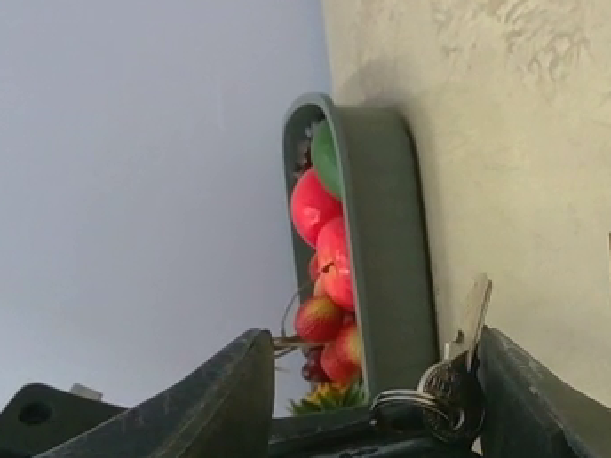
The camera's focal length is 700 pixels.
Prompt: Find which of pixel (441, 249) and pixel (146, 114) lies farther from the camera.
1. pixel (441, 249)
2. pixel (146, 114)
Response: 2

Prompt: Find which of pixel (498, 89) and pixel (389, 334) lies farther from the camera.
1. pixel (389, 334)
2. pixel (498, 89)
Response: 1

Prompt: Tell me the distance from the viewpoint to pixel (160, 22).
1. 0.745 metres
2. 1.288 metres
Response: 1

Prompt: So how far away from us is pixel (86, 103) in this picture?
1. 0.731 metres
2. 1.515 metres
3. 1.052 metres
Response: 1

Prompt: In this picture, how far from the camera is pixel (221, 268)?
1. 3.422 metres
2. 1.604 metres
3. 0.752 metres
Response: 3

Prompt: What distance separates pixel (441, 249) from pixel (498, 89)?
1. 0.146 metres
2. 0.975 metres
3. 0.518 metres
4. 0.275 metres
Response: 1

